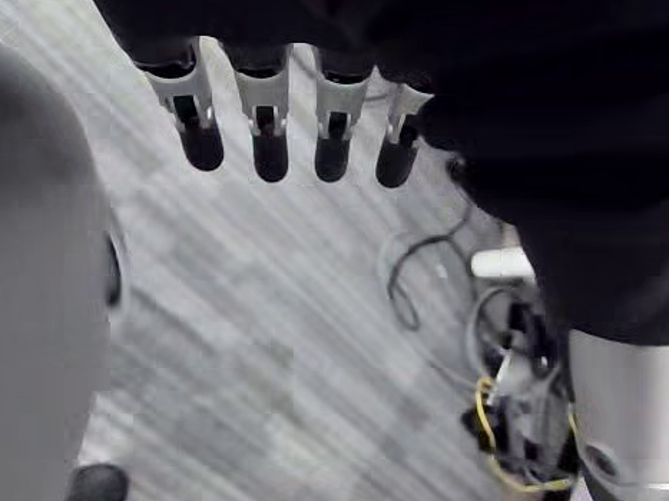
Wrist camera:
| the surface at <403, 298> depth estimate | 0.845 meters |
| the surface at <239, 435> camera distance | 0.631 meters |
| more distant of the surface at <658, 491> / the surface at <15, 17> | the surface at <15, 17> |
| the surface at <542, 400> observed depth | 0.983 meters |
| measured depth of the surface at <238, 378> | 0.638 meters |
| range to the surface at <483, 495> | 0.924 meters |
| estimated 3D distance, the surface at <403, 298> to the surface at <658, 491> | 0.751 meters |
